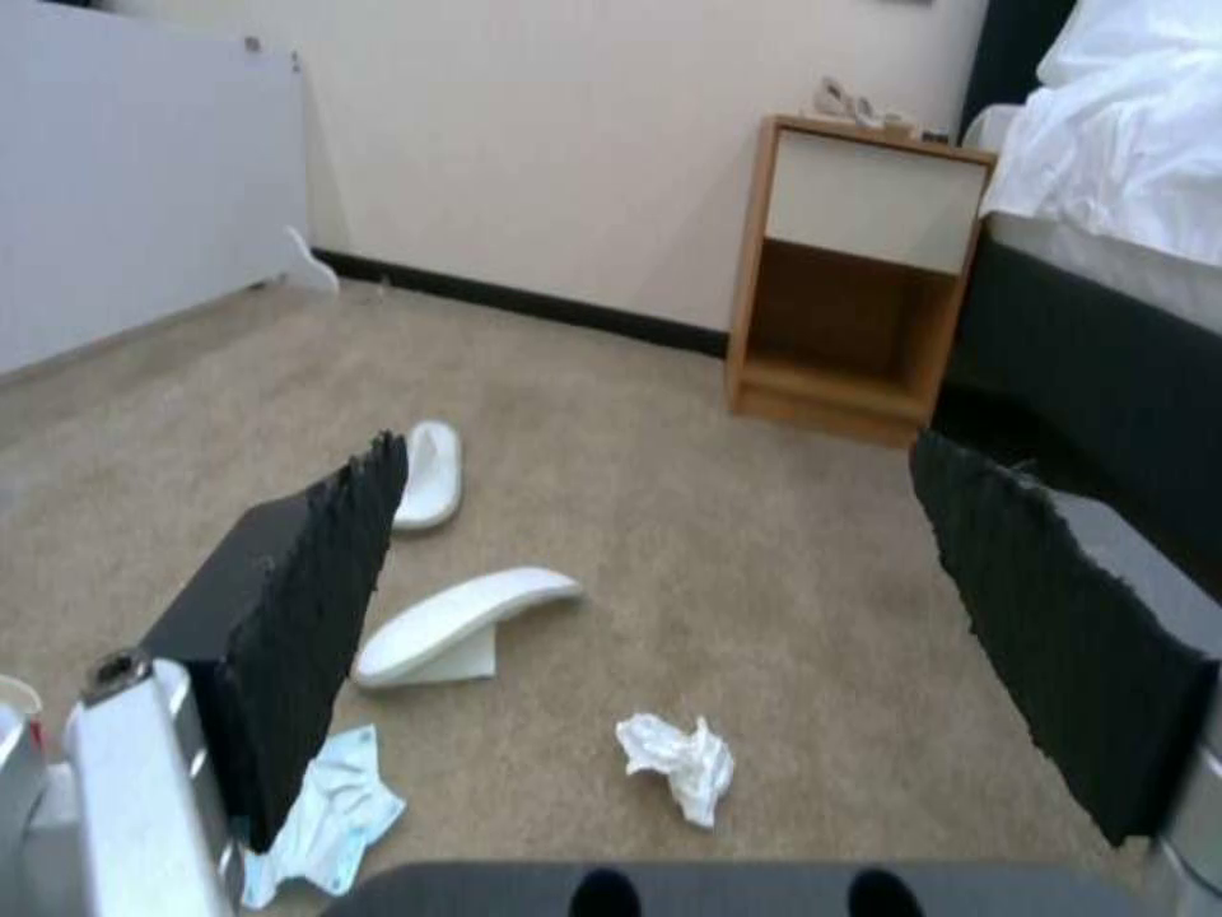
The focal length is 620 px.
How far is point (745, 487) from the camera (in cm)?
105.4
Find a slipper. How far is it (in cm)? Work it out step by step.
Position in the image: (460, 619)
Opposite edges: (357, 684), (577, 582)
Apparent size = sqrt((577 - 357)^2 + (684 - 582)^2) = 242 px
True size: about 24.7 cm
Depth = focal length * true size / apparent size = 620 * 24.7 / 242 = 63.3 cm
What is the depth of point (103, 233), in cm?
107.1
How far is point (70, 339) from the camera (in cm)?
103.6
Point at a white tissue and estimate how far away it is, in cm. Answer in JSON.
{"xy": [677, 762], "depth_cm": 54.9}
